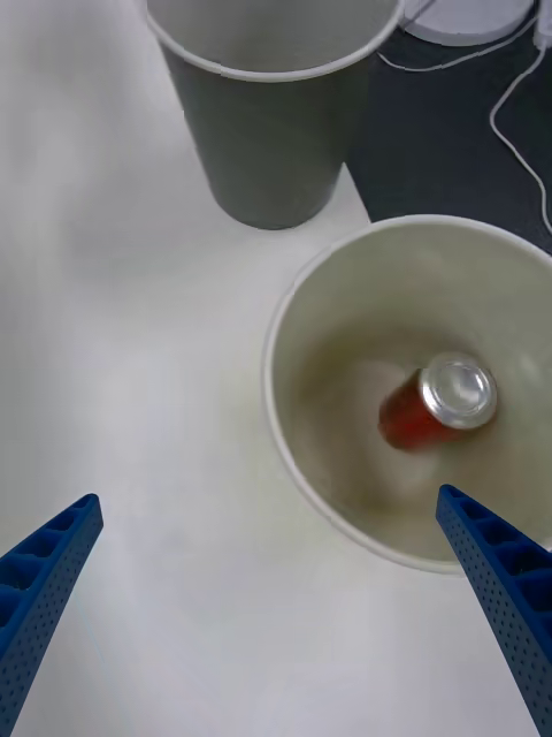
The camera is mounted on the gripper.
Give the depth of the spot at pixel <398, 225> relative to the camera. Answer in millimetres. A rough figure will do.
278
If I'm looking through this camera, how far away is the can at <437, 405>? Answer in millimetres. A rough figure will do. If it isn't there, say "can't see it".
333
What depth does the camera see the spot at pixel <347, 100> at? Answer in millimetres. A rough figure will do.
372
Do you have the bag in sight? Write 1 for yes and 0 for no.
0
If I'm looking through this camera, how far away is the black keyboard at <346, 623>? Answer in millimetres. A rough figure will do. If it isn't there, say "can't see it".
can't see it
